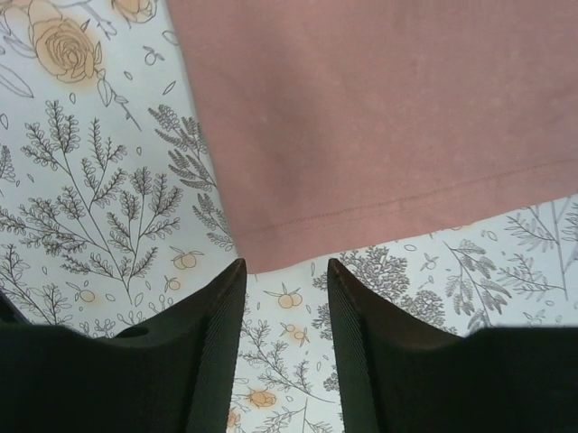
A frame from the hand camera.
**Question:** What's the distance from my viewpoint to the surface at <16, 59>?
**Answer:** 160 mm

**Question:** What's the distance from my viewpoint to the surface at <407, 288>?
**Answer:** 226 mm

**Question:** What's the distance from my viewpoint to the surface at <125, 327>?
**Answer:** 229 mm

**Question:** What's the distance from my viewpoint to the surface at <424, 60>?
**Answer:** 168 mm

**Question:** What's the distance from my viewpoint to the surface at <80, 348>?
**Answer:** 39 mm

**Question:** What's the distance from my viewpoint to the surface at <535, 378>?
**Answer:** 31 mm

